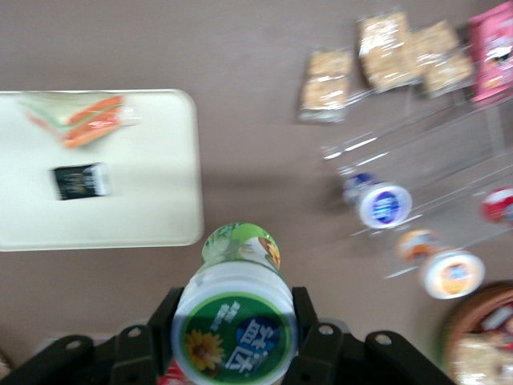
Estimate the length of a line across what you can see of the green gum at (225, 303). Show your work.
Physical span ~ 4.8 cm
Edge pixels: (178, 303), (292, 303)
Span in pixels = 292 - 178 = 114 px
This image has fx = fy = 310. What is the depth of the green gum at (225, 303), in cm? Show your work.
Depth = focal length * physical span / span in pixels = 310 * 4.8 / 114 = 13.1 cm
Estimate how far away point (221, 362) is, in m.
0.130
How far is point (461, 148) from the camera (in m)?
0.536
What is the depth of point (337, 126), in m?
0.515
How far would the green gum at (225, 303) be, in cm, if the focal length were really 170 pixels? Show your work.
Depth = focal length * physical span / span in pixels = 170 * 4.8 / 114 = 7.2 cm
